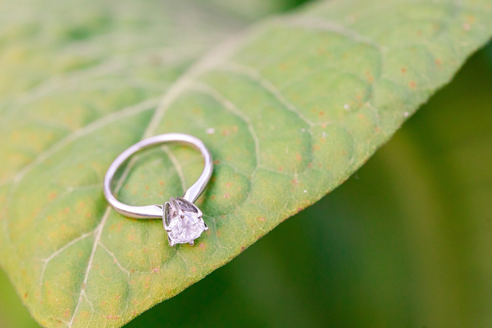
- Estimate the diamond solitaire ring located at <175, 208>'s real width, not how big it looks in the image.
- 20 millimetres
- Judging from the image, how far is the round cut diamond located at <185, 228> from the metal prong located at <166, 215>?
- 5 millimetres
